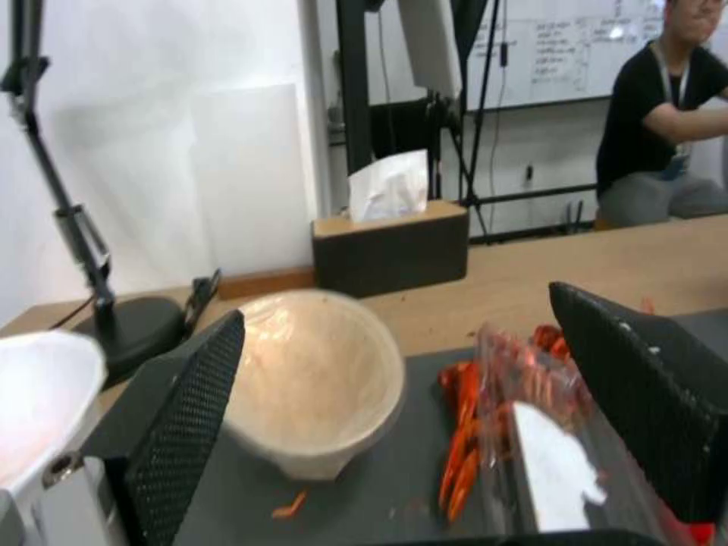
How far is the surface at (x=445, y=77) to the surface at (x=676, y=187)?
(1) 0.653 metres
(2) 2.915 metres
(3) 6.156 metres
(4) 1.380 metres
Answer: (4)
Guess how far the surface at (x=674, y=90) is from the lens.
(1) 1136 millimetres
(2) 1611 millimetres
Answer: (2)
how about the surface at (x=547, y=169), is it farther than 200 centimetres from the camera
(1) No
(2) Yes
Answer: (2)
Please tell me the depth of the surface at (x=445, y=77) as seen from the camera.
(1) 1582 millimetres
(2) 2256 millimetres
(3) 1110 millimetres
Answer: (3)
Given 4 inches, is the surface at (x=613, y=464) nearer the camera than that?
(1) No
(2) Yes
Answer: (1)
